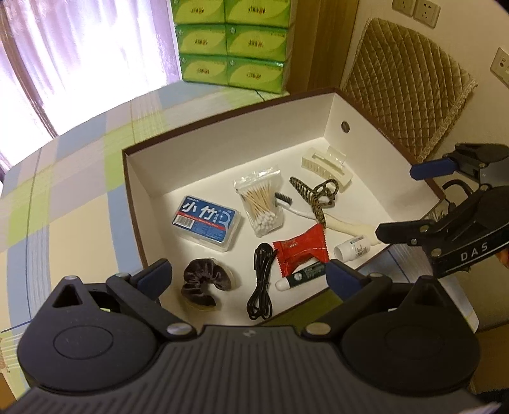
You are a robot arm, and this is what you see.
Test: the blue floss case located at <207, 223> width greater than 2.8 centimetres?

Yep.

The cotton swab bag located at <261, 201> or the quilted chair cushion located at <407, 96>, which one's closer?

the cotton swab bag

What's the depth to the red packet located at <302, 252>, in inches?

The red packet located at <302, 252> sits about 11.2 inches away.

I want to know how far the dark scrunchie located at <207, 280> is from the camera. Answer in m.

I'd estimate 0.272 metres.

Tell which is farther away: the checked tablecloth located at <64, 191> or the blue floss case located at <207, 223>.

My answer is the checked tablecloth.

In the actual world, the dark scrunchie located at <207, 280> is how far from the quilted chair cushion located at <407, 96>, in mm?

Best guess: 766 millimetres.

